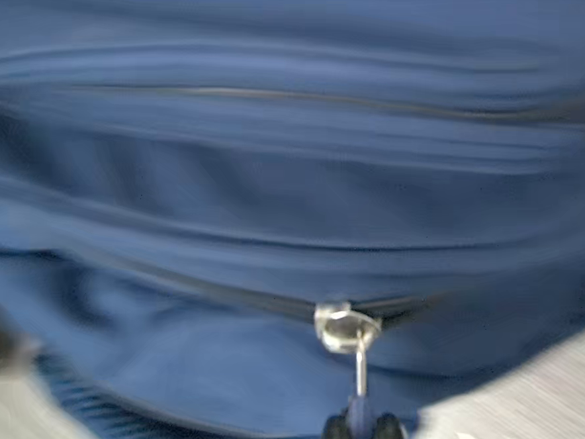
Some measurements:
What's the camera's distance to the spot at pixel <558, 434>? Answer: Relative to the camera, the spot at pixel <558, 434> sits at a depth of 212 mm.
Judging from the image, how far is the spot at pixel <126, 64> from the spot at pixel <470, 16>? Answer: The 3D distance between the spot at pixel <126, 64> and the spot at pixel <470, 16> comes to 77 mm.
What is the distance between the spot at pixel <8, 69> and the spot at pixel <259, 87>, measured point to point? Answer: The 3D distance between the spot at pixel <8, 69> and the spot at pixel <259, 87> comes to 66 mm.
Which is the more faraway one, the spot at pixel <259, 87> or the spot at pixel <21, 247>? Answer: Depth comparison of the spot at pixel <259, 87> and the spot at pixel <21, 247>: the farther is the spot at pixel <21, 247>.
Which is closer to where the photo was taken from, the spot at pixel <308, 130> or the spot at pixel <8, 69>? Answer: Comparing how far the spot at pixel <308, 130> and the spot at pixel <8, 69> are from the camera, the nearer is the spot at pixel <308, 130>.
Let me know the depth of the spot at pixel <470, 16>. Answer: The distance from the camera to the spot at pixel <470, 16> is 84 mm.
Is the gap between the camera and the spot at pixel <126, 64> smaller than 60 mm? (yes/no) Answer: no
